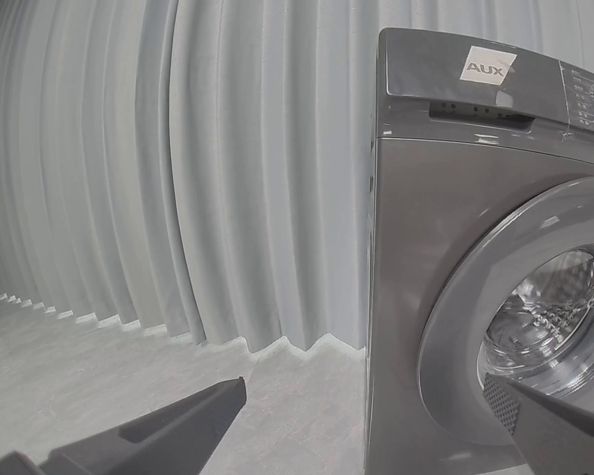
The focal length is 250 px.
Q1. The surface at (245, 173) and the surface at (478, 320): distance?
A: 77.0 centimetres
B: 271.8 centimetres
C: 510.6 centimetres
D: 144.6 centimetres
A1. A

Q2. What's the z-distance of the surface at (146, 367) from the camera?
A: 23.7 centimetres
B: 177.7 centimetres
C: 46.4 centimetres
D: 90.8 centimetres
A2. D

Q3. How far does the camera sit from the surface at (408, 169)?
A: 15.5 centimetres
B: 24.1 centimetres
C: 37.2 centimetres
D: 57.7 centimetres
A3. B

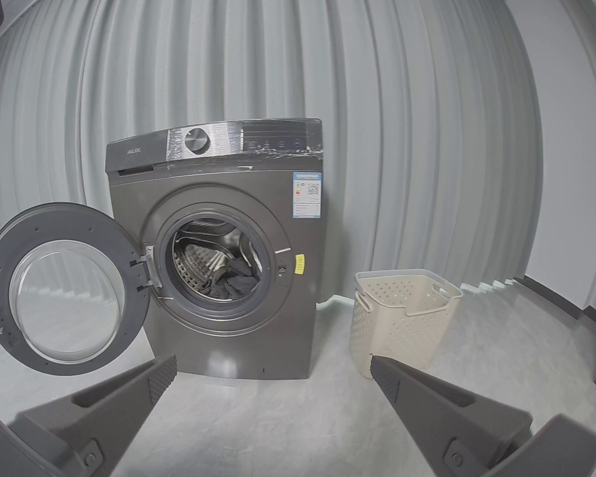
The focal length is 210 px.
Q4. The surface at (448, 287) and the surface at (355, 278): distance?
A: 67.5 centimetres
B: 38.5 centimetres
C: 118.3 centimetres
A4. B

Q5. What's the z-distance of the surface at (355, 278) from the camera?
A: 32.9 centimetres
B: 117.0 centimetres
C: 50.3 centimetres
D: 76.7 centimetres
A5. D

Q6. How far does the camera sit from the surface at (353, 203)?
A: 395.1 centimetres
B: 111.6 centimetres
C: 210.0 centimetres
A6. B

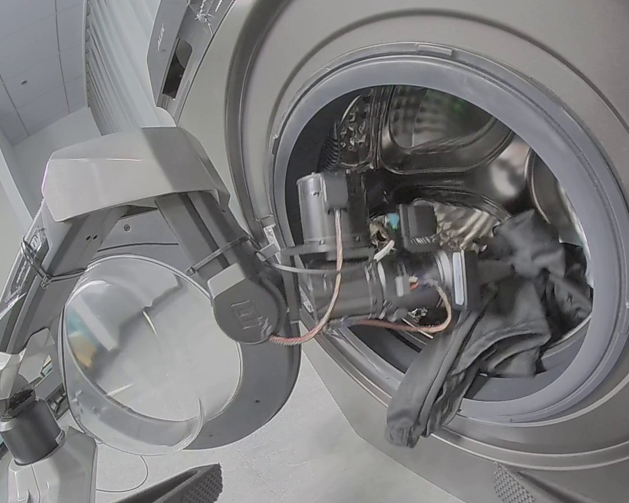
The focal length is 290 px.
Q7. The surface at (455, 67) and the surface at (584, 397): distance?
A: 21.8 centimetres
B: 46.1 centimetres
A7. A

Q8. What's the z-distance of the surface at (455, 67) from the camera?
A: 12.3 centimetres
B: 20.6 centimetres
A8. A

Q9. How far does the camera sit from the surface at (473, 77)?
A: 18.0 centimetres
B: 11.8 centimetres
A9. B

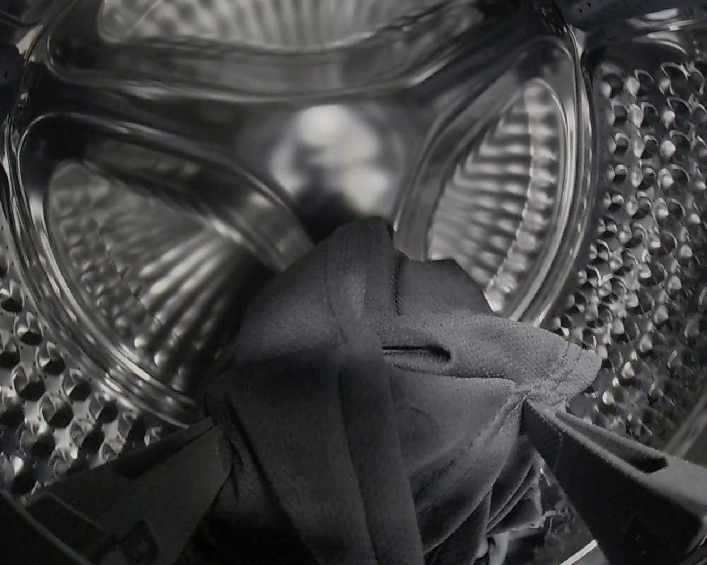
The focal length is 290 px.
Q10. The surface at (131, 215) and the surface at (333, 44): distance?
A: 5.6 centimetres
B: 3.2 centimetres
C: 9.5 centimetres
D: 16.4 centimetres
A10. D

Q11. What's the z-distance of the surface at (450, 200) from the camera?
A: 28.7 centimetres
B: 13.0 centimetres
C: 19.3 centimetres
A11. C

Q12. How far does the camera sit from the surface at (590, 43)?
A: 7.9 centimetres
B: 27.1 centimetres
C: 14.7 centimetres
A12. C

